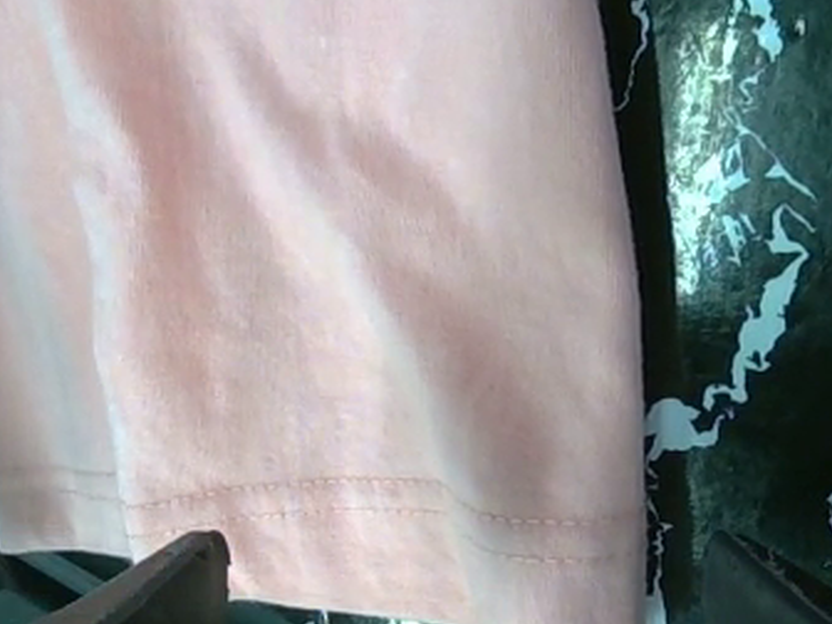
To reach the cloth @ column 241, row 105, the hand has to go left.
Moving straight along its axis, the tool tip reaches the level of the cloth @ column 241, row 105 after 82 millimeters.
